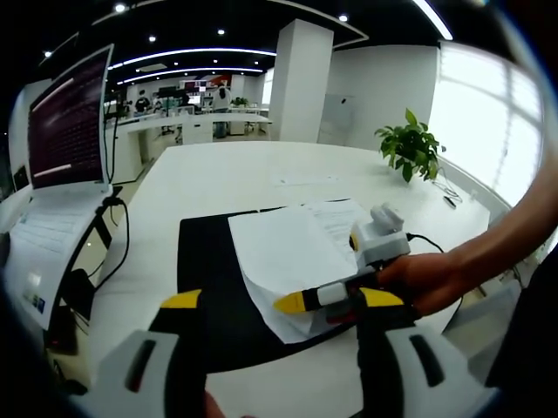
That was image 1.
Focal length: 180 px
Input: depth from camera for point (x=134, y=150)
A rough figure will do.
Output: 182 cm.
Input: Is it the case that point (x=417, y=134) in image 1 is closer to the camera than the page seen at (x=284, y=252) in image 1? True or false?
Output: False.
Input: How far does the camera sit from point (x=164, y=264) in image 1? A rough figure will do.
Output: 27 cm.
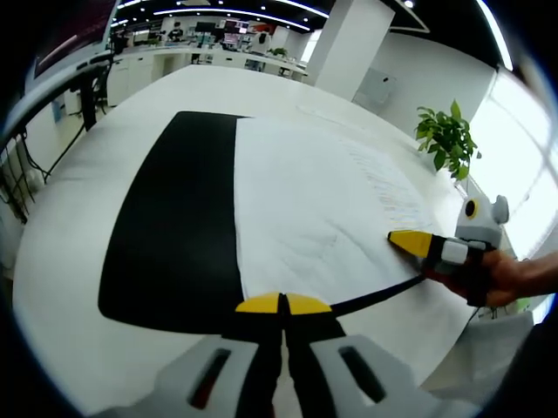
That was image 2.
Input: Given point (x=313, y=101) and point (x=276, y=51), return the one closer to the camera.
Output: Point (x=313, y=101).
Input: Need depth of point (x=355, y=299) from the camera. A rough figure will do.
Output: 14 cm.
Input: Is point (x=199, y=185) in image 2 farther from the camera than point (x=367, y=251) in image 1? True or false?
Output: False.
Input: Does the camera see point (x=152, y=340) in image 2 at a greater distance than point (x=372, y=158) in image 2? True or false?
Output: False.
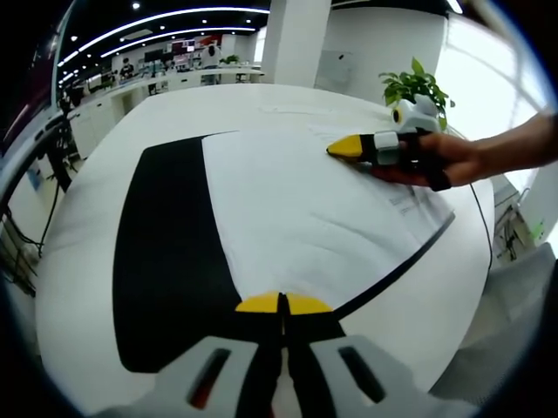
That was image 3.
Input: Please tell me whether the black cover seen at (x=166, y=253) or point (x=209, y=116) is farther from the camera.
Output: Point (x=209, y=116).
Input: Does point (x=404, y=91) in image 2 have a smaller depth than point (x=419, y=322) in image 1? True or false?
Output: False.
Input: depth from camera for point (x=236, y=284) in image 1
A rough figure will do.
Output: 26 cm.
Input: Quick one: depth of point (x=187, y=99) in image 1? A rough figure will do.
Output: 354 cm.
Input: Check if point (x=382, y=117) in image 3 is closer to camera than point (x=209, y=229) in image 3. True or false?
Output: False.
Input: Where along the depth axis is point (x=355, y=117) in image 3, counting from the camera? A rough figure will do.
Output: 55 cm.
